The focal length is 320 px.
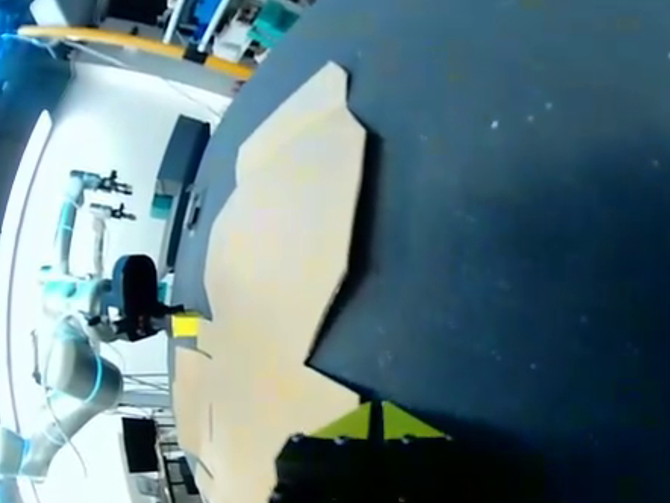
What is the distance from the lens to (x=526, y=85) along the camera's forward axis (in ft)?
0.26

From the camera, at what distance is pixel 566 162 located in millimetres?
65

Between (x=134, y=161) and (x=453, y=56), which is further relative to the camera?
(x=134, y=161)

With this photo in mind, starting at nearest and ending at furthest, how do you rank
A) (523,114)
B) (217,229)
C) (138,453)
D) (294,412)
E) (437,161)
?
(523,114) → (437,161) → (294,412) → (217,229) → (138,453)

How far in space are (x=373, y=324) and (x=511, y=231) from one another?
0.194ft

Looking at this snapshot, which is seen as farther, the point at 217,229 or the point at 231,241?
the point at 217,229

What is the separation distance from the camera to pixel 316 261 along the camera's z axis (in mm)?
147

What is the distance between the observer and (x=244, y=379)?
20.6 cm

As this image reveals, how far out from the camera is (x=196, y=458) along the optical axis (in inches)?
13.50

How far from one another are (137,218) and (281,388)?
125.88 inches

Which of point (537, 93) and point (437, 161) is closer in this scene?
point (537, 93)

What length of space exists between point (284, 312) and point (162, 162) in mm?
1374

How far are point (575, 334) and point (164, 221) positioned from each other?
10.818 ft

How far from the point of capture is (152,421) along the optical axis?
1526mm

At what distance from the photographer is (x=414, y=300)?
9.9 cm

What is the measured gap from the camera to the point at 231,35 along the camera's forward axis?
236.5 centimetres

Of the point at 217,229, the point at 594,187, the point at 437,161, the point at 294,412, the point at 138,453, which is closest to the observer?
the point at 594,187

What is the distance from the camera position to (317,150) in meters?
0.18

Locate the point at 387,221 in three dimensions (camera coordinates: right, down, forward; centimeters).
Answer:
(1.9, -1.1, 11.8)

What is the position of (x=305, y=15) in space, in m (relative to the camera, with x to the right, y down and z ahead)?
(-0.051, -0.324, 0.346)

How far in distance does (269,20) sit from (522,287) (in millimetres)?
2741

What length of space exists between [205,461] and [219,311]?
0.19 metres

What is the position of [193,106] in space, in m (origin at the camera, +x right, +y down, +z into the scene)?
(-1.612, -1.636, 3.045)
